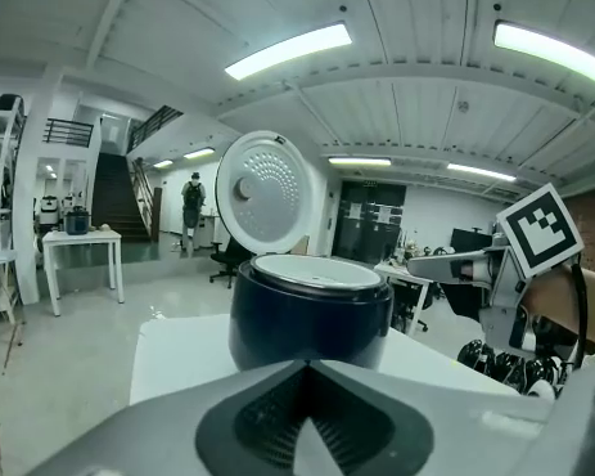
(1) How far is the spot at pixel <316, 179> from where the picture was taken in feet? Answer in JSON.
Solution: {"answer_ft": 14.1}
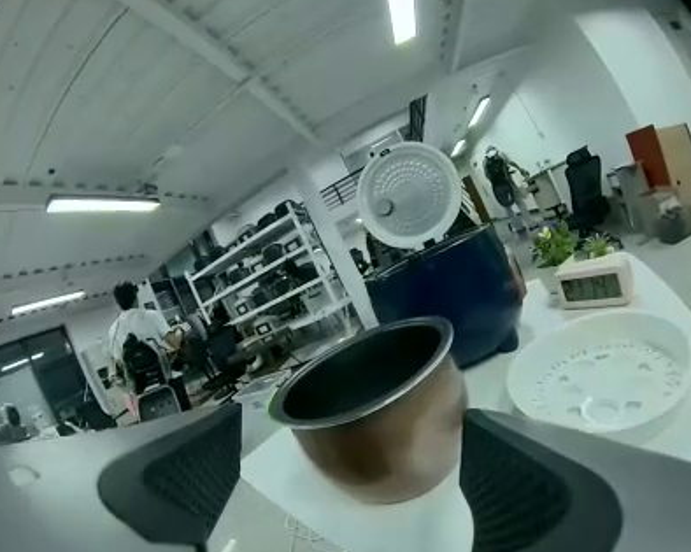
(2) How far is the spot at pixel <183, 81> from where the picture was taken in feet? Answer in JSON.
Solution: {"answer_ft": 5.3}
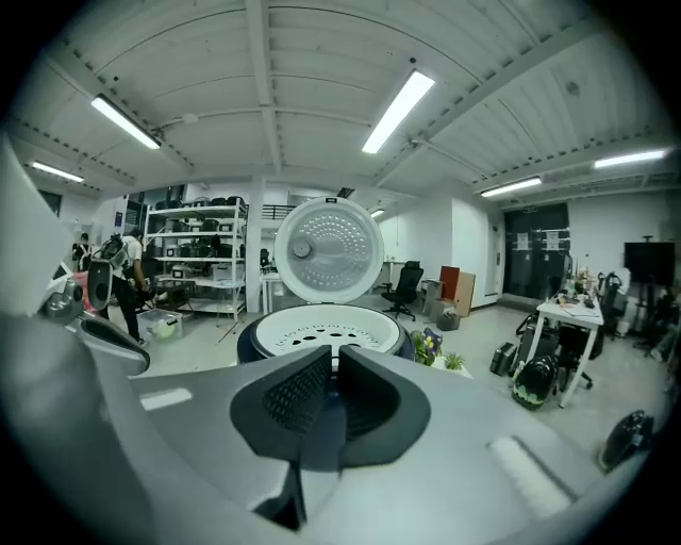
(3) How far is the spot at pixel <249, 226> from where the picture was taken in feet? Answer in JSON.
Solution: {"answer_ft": 9.0}
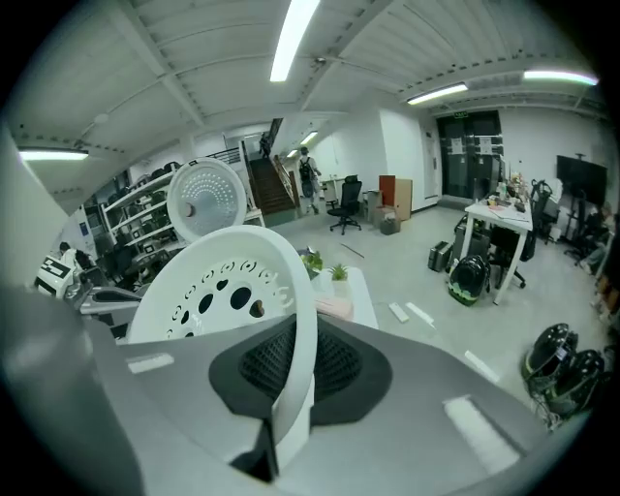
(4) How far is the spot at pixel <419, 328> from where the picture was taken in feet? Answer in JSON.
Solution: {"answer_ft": 2.8}
